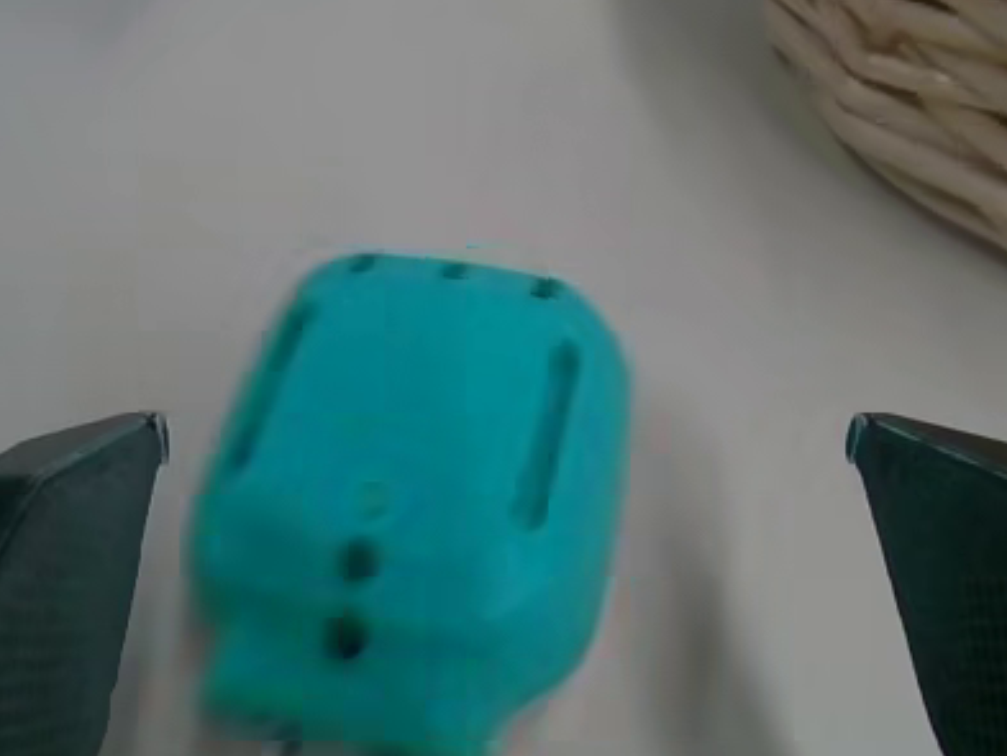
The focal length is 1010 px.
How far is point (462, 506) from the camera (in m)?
0.109
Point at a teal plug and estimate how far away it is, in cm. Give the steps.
Pixel: (416, 503)
Edge pixels: (192, 566), (604, 594)
Size in the image = sqrt((604 - 192)**2 + (594 - 566)**2) = 413 px
Physical size ~ 4.7 cm
Distance = focal length * physical size / size in the image = 1010 * 4.7 / 413 = 11.5 cm
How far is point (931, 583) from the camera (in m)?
0.087
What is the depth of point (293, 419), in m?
0.119
